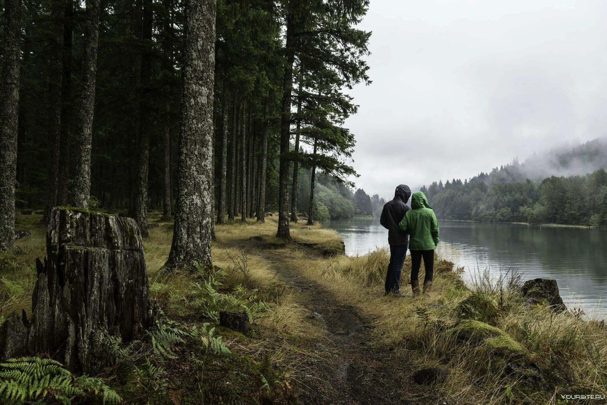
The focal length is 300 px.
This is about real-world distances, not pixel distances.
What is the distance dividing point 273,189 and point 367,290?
38124 mm

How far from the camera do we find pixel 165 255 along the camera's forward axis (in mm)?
7938

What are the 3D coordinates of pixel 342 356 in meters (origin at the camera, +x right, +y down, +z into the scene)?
(0.47, 1.84, 3.61)

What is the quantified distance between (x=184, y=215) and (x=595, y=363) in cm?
588

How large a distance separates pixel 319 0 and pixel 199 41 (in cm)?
481

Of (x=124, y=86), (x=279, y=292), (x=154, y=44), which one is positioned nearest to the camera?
(x=279, y=292)

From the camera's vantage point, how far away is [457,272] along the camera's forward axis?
396 inches

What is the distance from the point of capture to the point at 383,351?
386cm

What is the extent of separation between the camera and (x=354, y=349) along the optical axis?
3873 millimetres

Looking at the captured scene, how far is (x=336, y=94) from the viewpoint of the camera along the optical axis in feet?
49.3

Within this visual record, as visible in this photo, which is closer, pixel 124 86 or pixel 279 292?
pixel 279 292

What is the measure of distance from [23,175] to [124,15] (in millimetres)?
18982

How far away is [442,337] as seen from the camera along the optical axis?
363 cm

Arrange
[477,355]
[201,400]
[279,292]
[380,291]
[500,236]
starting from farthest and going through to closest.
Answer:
[500,236], [380,291], [279,292], [477,355], [201,400]

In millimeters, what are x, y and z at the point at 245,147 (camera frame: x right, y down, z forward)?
(-3914, -3693, 20203)

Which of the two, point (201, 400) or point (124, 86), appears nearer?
point (201, 400)

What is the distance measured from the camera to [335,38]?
12.8 m

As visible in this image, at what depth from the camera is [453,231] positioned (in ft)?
163

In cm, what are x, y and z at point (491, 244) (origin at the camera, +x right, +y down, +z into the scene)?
(1803, 402, 2886)

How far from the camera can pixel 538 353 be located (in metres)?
3.17

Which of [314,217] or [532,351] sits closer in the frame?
[532,351]

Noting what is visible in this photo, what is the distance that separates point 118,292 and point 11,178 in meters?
7.40

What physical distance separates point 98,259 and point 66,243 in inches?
9.0
